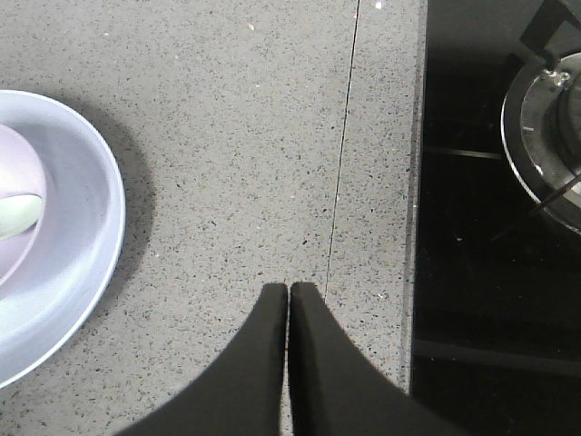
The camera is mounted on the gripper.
**how far away is the spot at pixel (320, 222) from the camera in this shot
(Unit: centimetres) Number only.**
33.2

**Please report the distance between the lens and the spot at pixel (30, 134). (Unit: centimetres) Number only.**
34.7

**I want to know how far the spot at pixel (495, 61) is from the camera. (Unit: centimetres) Number only.**
37.5

**What's the distance between the spot at pixel (266, 49) and the spot at pixel (41, 112) in centimetres? Number only.**
18.7

**Distance of the spot at pixel (536, 26) from the lens in centimetres? Number only.**
35.0

